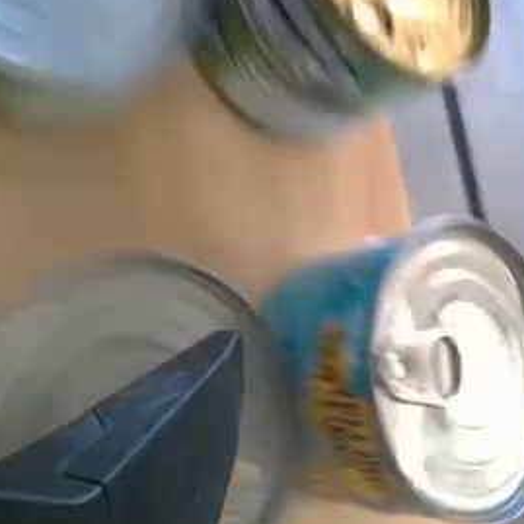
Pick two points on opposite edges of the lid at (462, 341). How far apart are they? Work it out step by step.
Actual size ≈ 7.9 cm
Endpoints: (462, 223), (462, 515)
Size in the image = 515 - 223 = 292 px
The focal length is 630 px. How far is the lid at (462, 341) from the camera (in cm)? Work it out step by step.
Depth = focal length × actual size / size in the image = 630 × 7.9 / 292 = 17.0 cm
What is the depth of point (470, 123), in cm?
189.2
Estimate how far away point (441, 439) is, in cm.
16.3
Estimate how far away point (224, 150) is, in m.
0.211
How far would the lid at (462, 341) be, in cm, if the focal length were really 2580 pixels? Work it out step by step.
Depth = focal length × actual size / size in the image = 2580 × 7.9 / 292 = 69.8 cm
